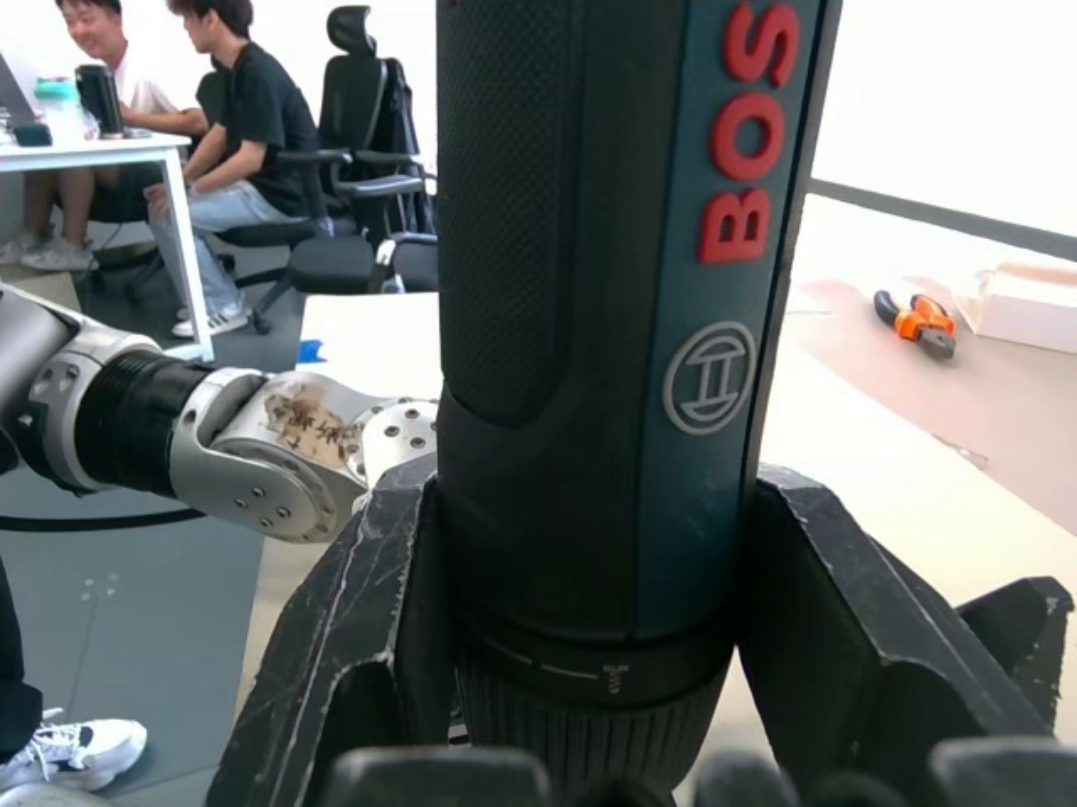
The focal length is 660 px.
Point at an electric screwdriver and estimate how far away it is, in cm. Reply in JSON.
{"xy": [626, 142], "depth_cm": 5.4}
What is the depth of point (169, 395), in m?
0.25
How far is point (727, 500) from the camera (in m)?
0.07
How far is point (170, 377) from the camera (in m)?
0.26
